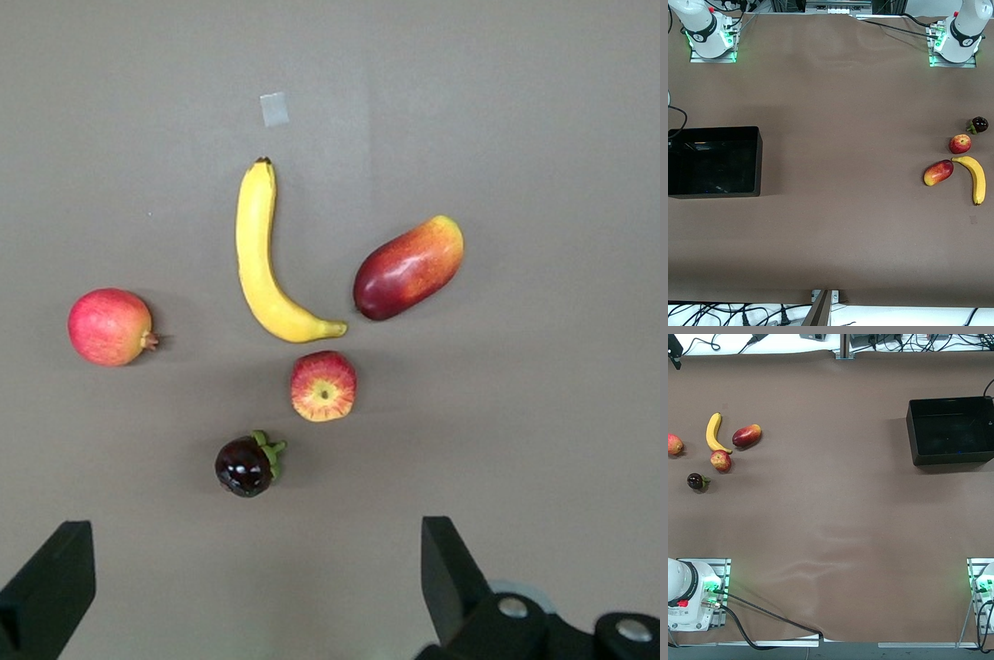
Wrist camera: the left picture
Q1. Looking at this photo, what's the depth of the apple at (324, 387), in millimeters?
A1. Somewhere near 526 mm.

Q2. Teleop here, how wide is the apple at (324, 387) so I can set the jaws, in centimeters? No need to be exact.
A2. It measures about 6 cm.

